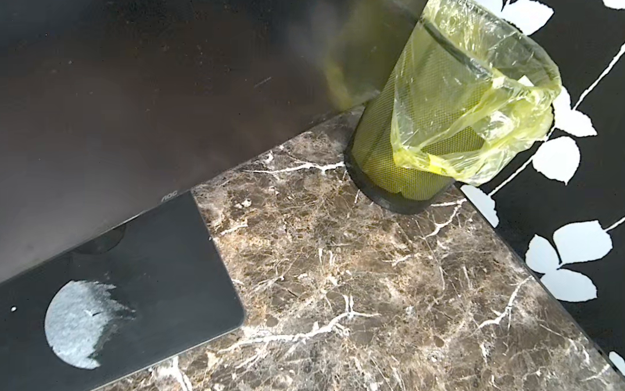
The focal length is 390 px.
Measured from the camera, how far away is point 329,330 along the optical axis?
19.39 inches

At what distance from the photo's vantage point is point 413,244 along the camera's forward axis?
2.143 feet

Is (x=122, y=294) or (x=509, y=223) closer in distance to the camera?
(x=122, y=294)

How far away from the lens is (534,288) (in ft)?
2.305

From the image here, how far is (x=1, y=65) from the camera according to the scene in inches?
6.11

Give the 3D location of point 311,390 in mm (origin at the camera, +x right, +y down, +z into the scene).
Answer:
(-2, 208, 436)

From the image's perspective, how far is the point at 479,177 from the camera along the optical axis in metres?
0.545

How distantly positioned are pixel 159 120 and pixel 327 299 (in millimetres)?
348

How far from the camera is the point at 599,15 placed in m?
0.647

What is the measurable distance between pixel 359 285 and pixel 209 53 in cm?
39.7

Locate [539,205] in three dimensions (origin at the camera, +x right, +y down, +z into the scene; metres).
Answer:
(0.434, 0.019, 0.767)

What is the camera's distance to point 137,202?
11.13 inches

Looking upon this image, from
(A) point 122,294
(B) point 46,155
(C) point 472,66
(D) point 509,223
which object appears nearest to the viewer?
(B) point 46,155

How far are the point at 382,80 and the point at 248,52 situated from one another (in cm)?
24.9

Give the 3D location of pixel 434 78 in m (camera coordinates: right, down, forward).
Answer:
(0.156, -0.140, 0.517)

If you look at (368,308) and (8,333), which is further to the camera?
(368,308)

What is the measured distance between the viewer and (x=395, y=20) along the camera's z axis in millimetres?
395

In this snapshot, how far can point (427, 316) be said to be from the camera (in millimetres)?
568

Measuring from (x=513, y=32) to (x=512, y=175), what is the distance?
272mm

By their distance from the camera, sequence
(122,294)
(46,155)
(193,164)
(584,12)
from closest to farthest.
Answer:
(46,155) → (193,164) → (122,294) → (584,12)

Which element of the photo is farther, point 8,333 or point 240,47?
point 8,333

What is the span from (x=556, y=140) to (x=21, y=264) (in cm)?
80.2

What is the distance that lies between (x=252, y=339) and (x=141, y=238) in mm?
173
